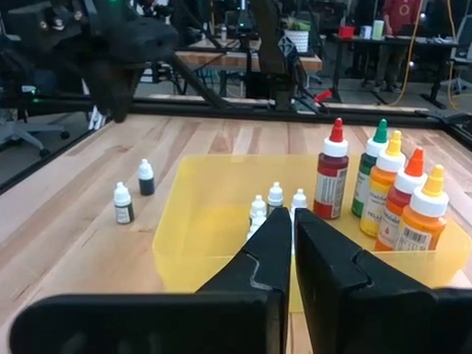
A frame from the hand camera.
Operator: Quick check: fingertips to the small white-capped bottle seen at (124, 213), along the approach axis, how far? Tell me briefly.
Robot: 23.4 centimeters or so.
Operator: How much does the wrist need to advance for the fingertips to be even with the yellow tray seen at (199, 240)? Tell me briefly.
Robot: 21.0 centimeters from the fingertips.
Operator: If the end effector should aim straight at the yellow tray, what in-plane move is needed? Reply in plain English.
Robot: Needs 8.2 centimeters left and 14.1 centimeters down to point at the yellow tray.
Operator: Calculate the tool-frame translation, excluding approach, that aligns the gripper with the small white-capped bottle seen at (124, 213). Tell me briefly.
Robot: Move the gripper 17.0 centimeters left and 12.1 centimeters down.
